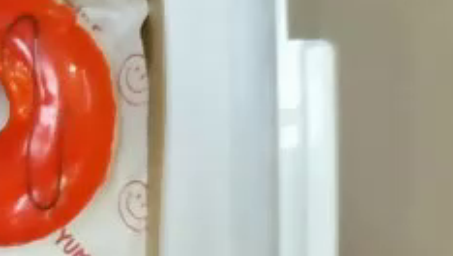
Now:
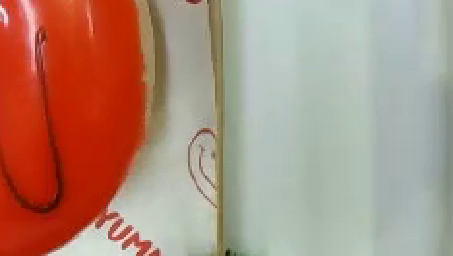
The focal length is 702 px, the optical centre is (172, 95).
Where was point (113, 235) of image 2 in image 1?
[66, 249]
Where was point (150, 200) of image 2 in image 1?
[92, 226]
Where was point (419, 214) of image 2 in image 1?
[255, 236]
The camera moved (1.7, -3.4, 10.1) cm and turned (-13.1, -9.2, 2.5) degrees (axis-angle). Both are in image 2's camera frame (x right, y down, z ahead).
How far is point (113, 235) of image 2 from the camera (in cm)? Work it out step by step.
Same point in image 1: (66, 249)
Lens distortion: small
With the camera's turn undone = (66, 249) rotated by (13.1, 9.2, -2.5) degrees = (184, 87)
Shift in y = 87 - 235 = -148 px
Pixels from centre = 87 - 95 = -8 px
Depth = (focal length * move down - pixels from centre * move ahead) / shift = (702 * (-3.4) - (-8) * 10.1) / (-148) = (-2386.8 - (-80.8)) / (-148) = -2306 / (-148) = 15.6 cm
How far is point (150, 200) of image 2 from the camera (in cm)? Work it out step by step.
Same point in image 1: (92, 226)
Lens distortion: small
With the camera's turn undone = (92, 226) rotated by (13.1, 9.2, -2.5) degrees = (208, 64)
Shift in y = 64 - 200 = -136 px
Pixels from centre = 64 - 95 = -31 px
Depth = (focal length * move down - pixels from centre * move ahead) / shift = (702 * (-3.4) - (-31) * 10.1) / (-136) = (-2386.8 - (-313.1)) / (-136) = -2073.7 / (-136) = 15.2 cm
